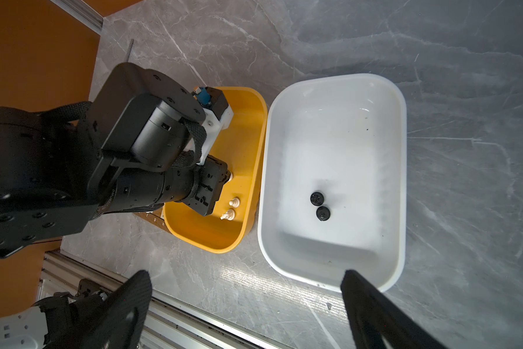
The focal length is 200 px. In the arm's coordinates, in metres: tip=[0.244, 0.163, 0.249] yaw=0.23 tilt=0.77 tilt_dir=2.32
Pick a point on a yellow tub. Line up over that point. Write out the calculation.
Yellow tub: at (215, 234)
Spot straight below the gripper: (309, 228)
Offset right in the image ≈ -0.156 m
Offset up in the image ≈ -0.015 m
Image right, in the arm's axes = (cos(yaw), sin(yaw)) = (cos(0.23), sin(0.23)) = (0.974, 0.228)
Image up, in the arm's axes = (-sin(yaw), cos(yaw)) = (-0.228, 0.974)
Move = offset right × image right + offset up × image up = -0.156 × (0.974, 0.228) + (-0.015) × (-0.228, 0.974) = (-0.149, -0.050) m
Goal = tip + move = (0.244, 0.163) + (-0.149, -0.050) = (0.095, 0.113) m
Length of the move = √((-0.149)² + (-0.050)²) = 0.157 m
Lined up already (within 0.02 m)? 0.157 ≥ 0.02, so no
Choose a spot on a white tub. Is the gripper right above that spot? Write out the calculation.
White tub: at (335, 149)
Spot straight below the gripper: (309, 228)
Offset right in the image ≈ 0.046 m
Offset up in the image ≈ 0.112 m
Image right, in the arm's axes = (cos(yaw), sin(yaw)) = (cos(0.23), sin(0.23)) = (0.974, 0.228)
Image up, in the arm's axes = (-sin(yaw), cos(yaw)) = (-0.228, 0.974)
Move = offset right × image right + offset up × image up = 0.046 × (0.974, 0.228) + 0.112 × (-0.228, 0.974) = (0.019, 0.120) m
Goal = tip + move = (0.244, 0.163) + (0.019, 0.120) = (0.263, 0.283) m
Length of the move = √(0.019² + 0.120²) = 0.121 m
Lined up (within 0.02 m)? 0.121 ≥ 0.02, so no
